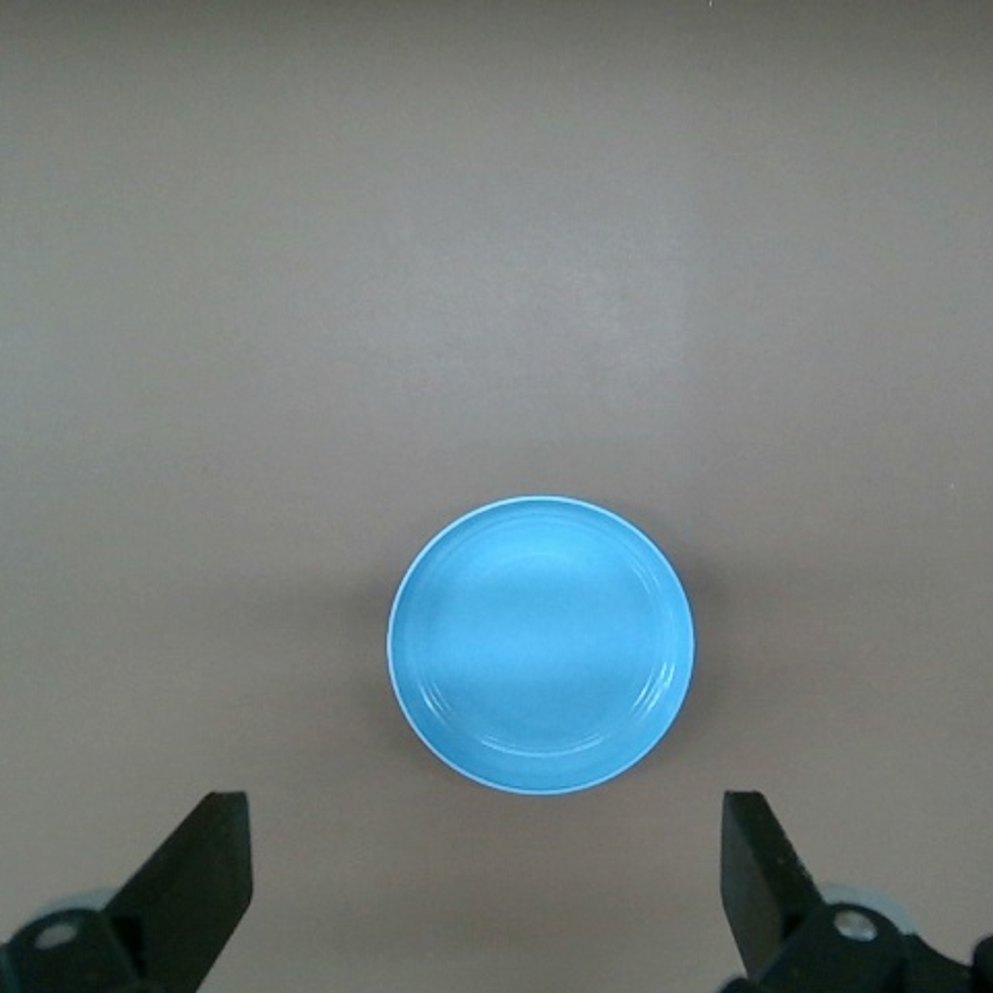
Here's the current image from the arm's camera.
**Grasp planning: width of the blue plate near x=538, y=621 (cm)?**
Approx. 19.6 cm

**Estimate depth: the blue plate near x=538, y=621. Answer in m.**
Approx. 0.533 m

